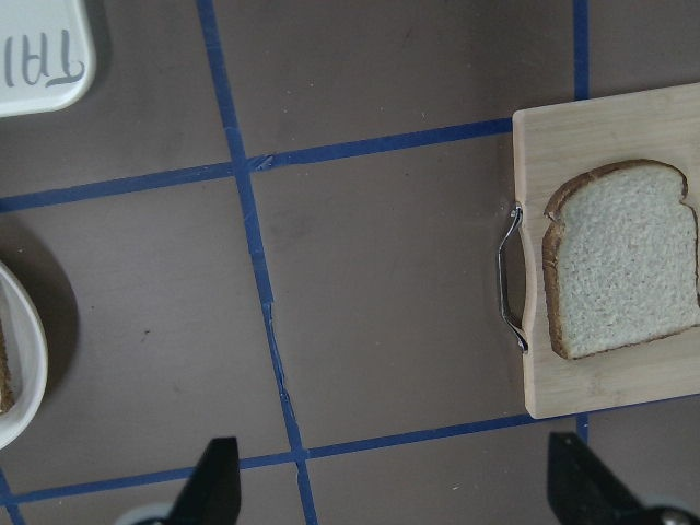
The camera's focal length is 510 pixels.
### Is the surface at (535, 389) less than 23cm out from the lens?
no

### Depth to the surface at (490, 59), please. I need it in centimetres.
I'd say 33.5cm.

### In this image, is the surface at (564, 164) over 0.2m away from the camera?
yes

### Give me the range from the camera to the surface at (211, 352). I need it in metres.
About 0.388m from the camera.

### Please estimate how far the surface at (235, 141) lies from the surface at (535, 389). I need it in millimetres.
About 290mm apart.

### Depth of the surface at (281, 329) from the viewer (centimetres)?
Roughly 38.5cm.

